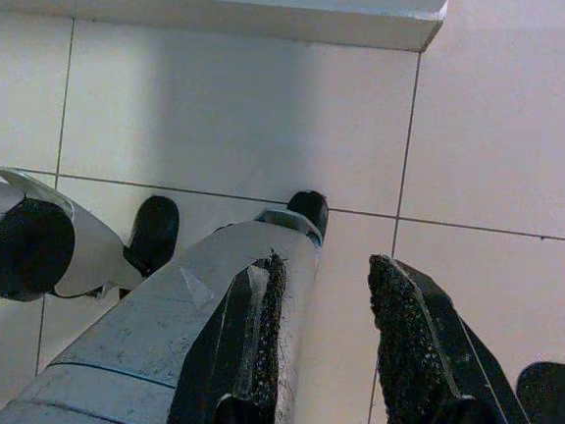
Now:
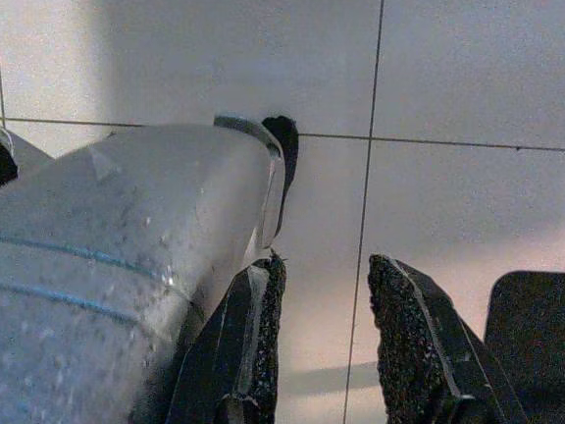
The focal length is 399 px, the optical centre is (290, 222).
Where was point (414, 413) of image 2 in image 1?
on the gripper
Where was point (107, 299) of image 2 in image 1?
hidden
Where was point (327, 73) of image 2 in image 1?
[359, 154]
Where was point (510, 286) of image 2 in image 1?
[536, 377]
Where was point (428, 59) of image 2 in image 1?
[455, 148]
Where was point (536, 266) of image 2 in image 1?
[562, 359]
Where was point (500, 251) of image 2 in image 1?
[524, 340]
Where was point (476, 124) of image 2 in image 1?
[500, 211]
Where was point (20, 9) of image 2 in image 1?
[89, 81]
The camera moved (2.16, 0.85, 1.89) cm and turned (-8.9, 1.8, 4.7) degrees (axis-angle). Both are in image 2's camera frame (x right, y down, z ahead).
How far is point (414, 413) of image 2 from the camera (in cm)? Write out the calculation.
Same point in image 1: it moves with the camera, so can't triangulate
Estimated depth ≈ 7.5 cm
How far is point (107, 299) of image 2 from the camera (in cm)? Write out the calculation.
Same point in image 1: hidden, so can't triangulate
Estimated depth ≈ 8.1 cm
